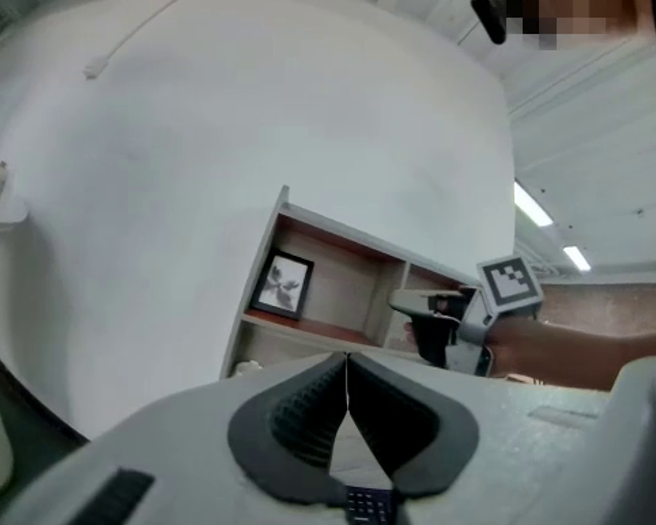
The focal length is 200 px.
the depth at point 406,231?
about 0.606 m

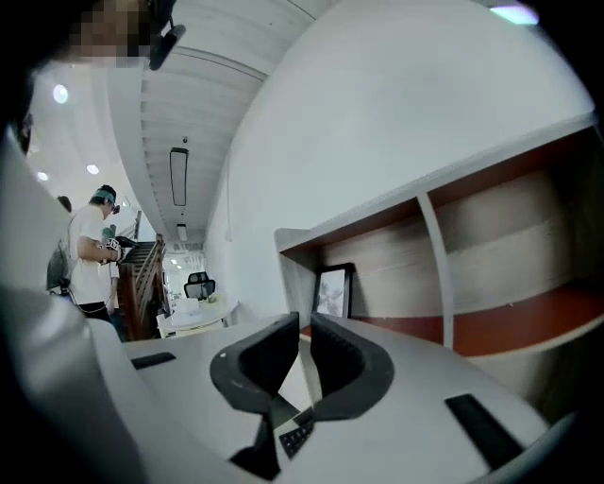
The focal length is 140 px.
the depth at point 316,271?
about 0.416 m

